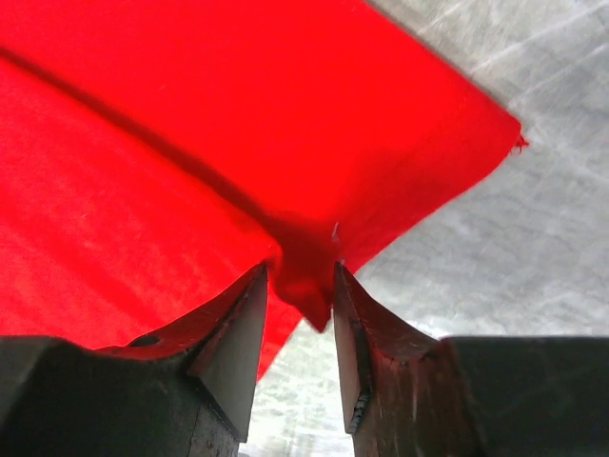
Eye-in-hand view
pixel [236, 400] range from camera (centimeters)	10
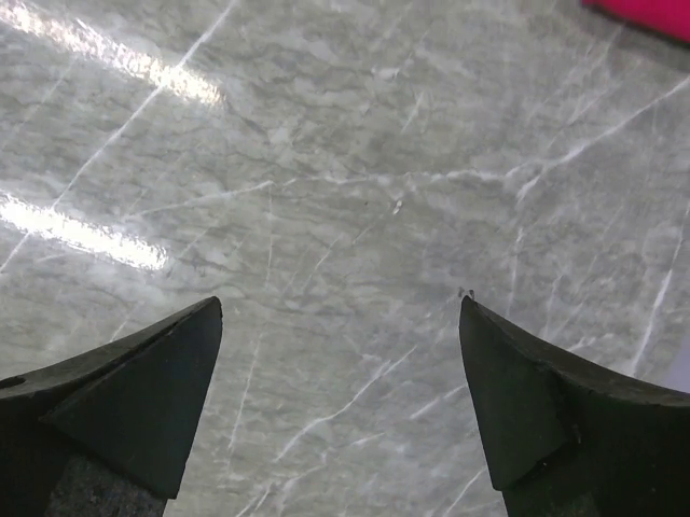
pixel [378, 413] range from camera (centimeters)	31
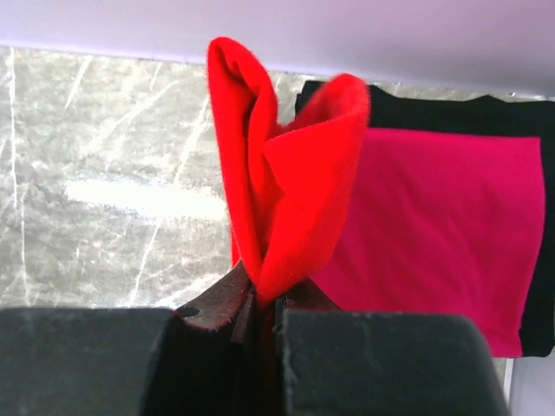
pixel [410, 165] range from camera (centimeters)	30
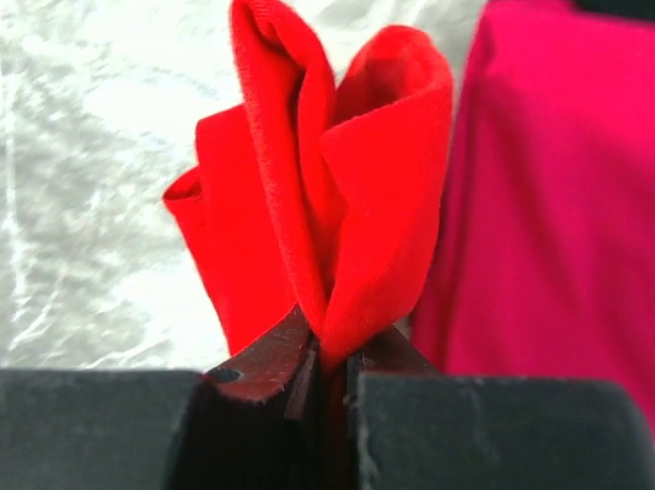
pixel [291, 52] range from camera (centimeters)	10
